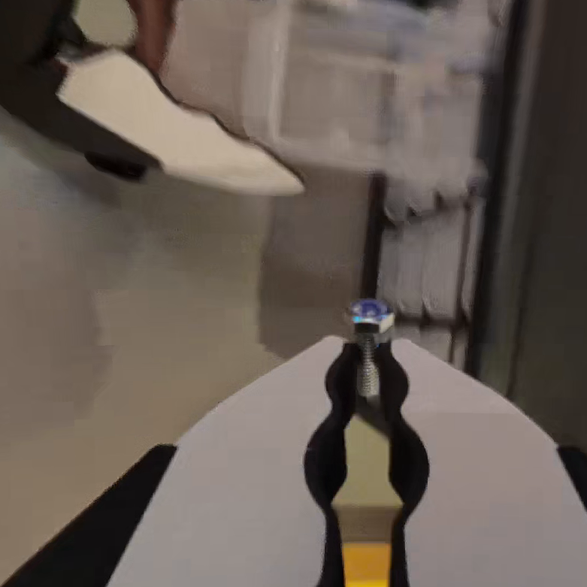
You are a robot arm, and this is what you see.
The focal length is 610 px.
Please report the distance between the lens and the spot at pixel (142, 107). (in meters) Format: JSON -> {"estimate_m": 0.250}
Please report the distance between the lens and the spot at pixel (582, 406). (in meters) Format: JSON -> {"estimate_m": 0.232}
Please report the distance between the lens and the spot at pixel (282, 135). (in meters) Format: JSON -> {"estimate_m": 0.257}
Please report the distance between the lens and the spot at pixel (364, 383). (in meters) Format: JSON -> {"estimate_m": 0.143}
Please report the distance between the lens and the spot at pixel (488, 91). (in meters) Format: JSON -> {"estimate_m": 0.264}
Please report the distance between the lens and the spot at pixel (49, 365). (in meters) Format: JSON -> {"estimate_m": 0.415}
